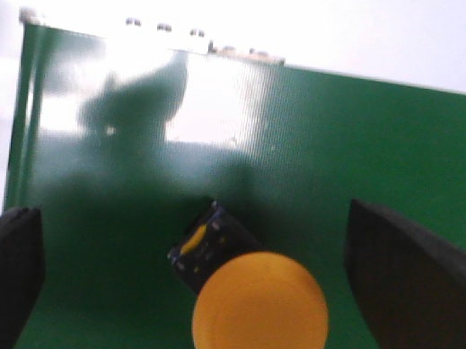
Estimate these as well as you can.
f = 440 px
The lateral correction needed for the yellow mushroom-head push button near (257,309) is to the right.
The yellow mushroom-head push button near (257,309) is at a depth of 10.8 centimetres.
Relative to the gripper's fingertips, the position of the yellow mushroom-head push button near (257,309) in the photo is lower.
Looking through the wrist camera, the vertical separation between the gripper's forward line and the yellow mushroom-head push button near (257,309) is 0.6 centimetres down.
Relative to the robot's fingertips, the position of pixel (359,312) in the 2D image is lower.
